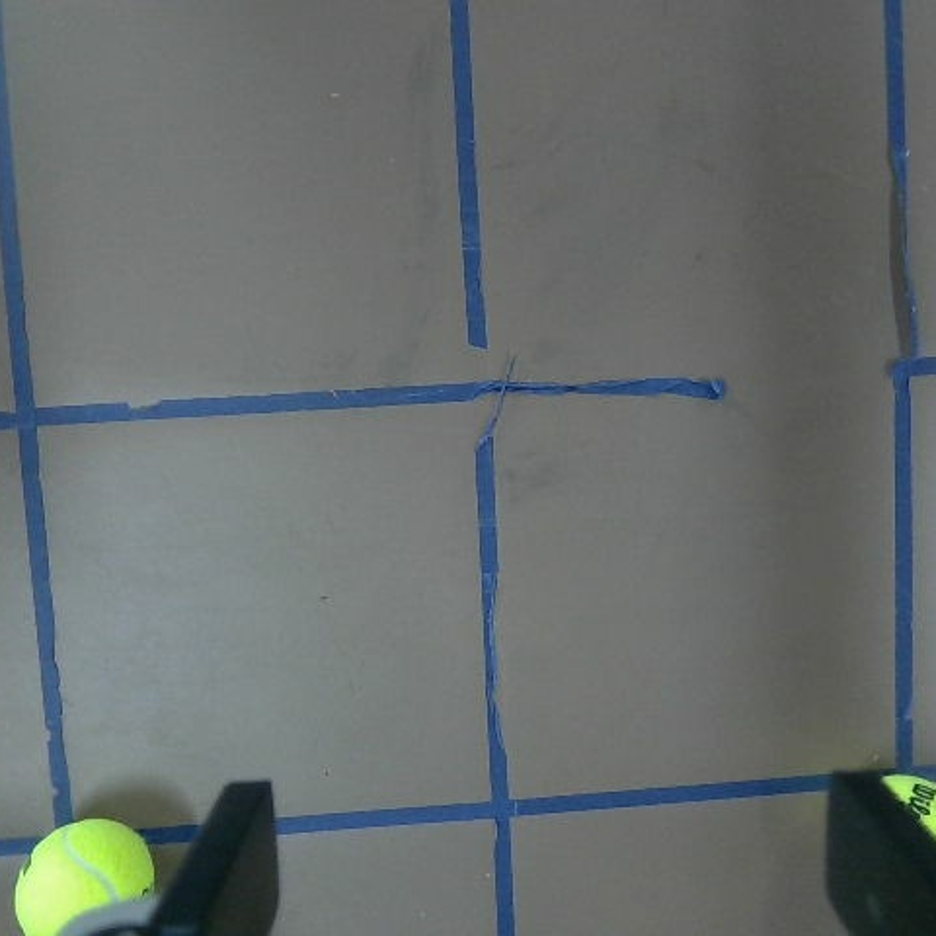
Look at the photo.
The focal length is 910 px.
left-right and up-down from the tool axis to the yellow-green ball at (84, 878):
0.210m left, 0.175m down
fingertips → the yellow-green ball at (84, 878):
0.385m
